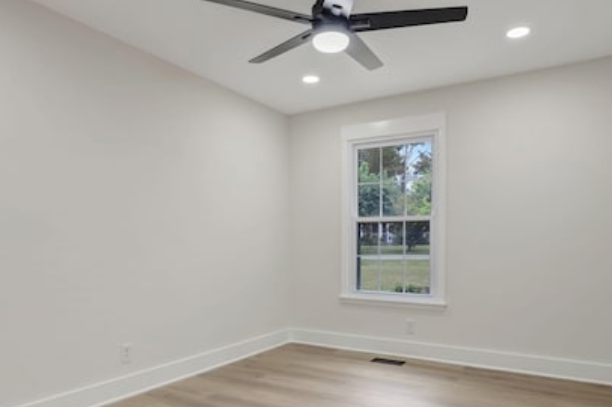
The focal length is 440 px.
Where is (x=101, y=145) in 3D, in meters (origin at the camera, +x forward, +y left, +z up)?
(3.23, 1.46, 0.40)

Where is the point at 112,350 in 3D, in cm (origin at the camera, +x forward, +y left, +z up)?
(318, 142, -108)

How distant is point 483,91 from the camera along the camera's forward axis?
4144 millimetres

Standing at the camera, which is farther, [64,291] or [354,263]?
[354,263]

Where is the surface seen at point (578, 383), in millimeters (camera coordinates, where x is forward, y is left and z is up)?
(3427, -2183, -1450)

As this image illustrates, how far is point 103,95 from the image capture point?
10.7 feet

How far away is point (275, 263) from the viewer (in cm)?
491

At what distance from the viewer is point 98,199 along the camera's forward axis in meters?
3.18

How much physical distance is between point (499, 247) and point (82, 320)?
11.3ft

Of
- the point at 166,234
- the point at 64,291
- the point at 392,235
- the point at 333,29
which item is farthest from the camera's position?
the point at 392,235

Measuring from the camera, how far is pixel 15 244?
2.69 metres

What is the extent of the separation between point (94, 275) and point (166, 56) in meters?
1.81

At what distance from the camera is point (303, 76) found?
4.04 metres

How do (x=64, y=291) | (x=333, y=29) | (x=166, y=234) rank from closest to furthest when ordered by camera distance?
(x=333, y=29)
(x=64, y=291)
(x=166, y=234)

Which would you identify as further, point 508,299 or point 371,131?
point 371,131

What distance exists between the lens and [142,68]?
3.57 metres

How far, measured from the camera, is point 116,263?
3.25 m

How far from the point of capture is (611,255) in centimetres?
352

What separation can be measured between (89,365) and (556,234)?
382 centimetres

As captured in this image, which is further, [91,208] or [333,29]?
[91,208]

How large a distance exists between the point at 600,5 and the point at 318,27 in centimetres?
189

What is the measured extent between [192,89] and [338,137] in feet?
5.41

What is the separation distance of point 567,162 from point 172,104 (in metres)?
3.35
